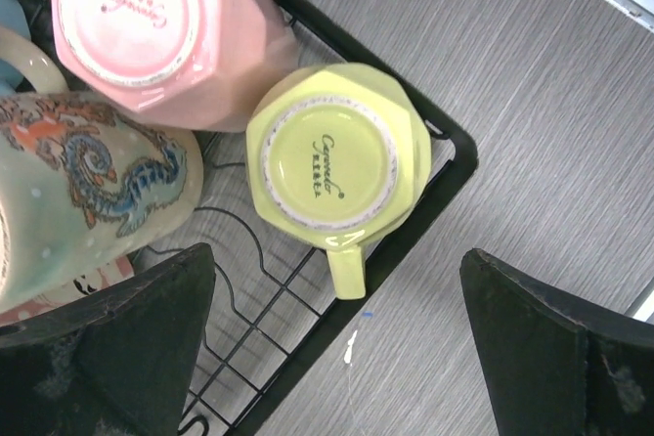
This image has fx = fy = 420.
### Would pulling the pink ceramic mug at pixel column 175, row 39 to the right bring it closer to the centre of the photo?
1. yes
2. no
1.

### From the camera's view, which of the two is not the rightmost: the cup or the pink ceramic mug?
1. the cup
2. the pink ceramic mug
2.

